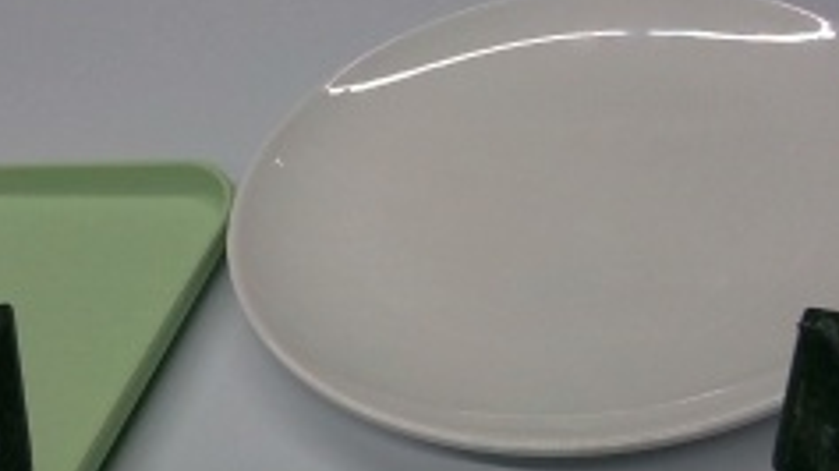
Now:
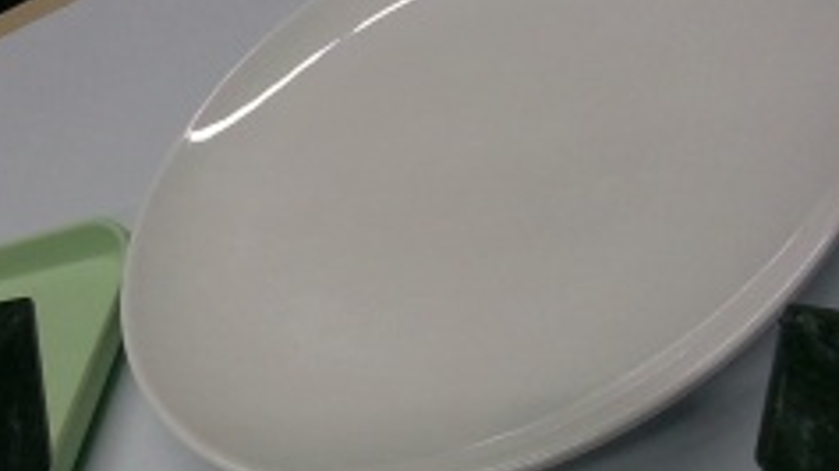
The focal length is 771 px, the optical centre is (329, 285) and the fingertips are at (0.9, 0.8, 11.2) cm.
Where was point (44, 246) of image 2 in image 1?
[128, 174]
